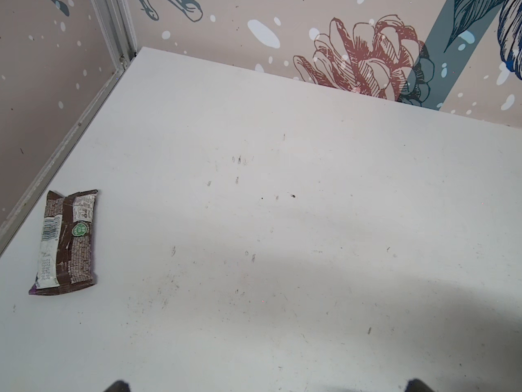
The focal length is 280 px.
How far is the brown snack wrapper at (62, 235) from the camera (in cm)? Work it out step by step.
Real span ~ 11.3 cm
Edge pixels: (61, 293), (64, 196)
Apparent span = sqrt((64 - 61)**2 + (293 - 196)**2) = 97 px
Distance from the camera = focal length * real span / apparent span = 280 * 11.3 / 97 = 32.6 cm
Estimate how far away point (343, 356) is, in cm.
30.3
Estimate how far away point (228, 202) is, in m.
0.382
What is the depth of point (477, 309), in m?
0.346
